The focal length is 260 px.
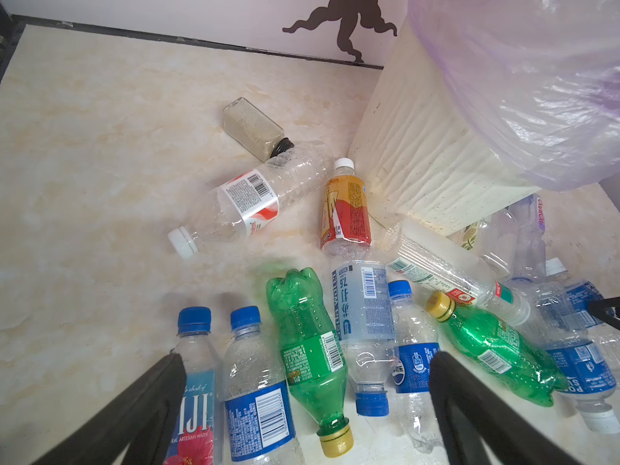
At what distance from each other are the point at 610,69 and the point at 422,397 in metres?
0.28

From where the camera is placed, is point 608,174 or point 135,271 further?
point 135,271

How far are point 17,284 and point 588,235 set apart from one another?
873 millimetres

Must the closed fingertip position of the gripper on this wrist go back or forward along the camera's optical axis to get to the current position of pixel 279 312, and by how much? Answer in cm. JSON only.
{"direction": "forward", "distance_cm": 17.4}

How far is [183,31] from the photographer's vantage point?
459mm

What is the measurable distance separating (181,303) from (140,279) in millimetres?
52

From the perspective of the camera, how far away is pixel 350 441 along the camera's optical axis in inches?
9.51

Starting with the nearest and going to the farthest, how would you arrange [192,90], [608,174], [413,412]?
[608,174]
[413,412]
[192,90]

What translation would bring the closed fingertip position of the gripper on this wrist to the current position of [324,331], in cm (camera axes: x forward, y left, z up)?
(15.9, -1.6, -4.2)

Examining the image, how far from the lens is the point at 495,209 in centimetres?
31.2

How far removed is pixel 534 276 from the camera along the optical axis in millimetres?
376

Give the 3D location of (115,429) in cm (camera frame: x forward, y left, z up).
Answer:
(6.9, 5.2, -4.9)

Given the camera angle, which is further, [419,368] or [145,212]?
[145,212]

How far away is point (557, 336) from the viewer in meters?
0.34

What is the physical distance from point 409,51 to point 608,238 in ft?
1.96

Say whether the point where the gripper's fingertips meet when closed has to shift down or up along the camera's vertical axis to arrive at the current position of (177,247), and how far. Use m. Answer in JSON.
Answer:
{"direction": "up", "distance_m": 0.033}

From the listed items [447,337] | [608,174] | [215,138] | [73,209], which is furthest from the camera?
[215,138]

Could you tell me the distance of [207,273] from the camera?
0.30 metres

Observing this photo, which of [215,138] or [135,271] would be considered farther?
[215,138]

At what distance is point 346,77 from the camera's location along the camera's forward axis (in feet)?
1.72

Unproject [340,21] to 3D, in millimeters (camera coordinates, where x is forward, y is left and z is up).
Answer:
(514, -60, 399)

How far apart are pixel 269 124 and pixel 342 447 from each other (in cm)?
35.7

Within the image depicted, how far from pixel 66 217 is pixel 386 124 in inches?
14.96

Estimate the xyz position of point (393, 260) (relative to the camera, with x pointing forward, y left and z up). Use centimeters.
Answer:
(31.8, -10.1, -3.2)

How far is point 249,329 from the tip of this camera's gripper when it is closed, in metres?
0.17

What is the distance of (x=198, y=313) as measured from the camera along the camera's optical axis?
247 mm

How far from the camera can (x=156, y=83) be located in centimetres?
39.2
